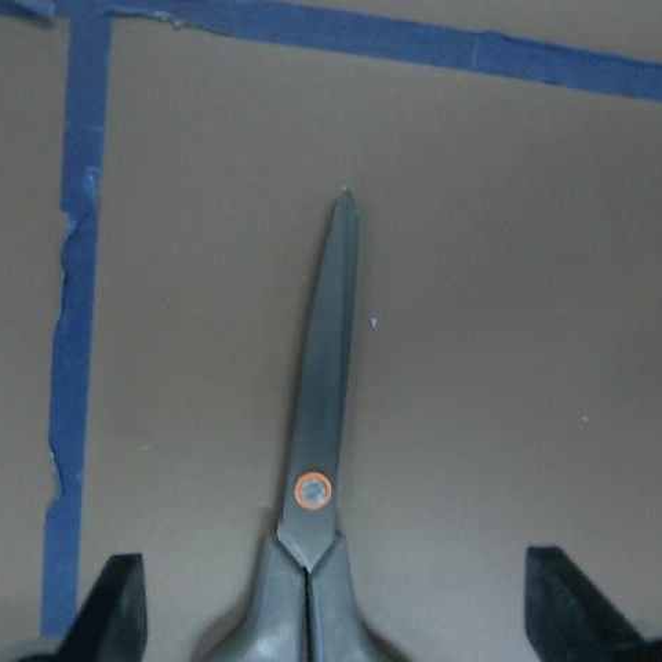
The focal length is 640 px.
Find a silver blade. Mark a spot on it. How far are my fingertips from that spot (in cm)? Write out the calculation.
Where the fingertips would meet: pixel (330, 564), depth ~ 16.0 cm
Silver blade: pixel (305, 531), depth ~ 18.0 cm
Ahead = object depth - fingertip depth = 18.0 - 16.0 = 2.0 cm
Right of the fingertips ~ -0.6 cm
Down from the fingertips ~ -0.2 cm
Distance = sqrt(ahead**2 + right**2 + down**2) = sqrt(2.0**2 + (-0.6)**2 + (-0.2)**2) = 2.1 cm
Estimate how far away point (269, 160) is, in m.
0.17
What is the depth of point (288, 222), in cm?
17.1
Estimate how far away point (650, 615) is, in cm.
20.7
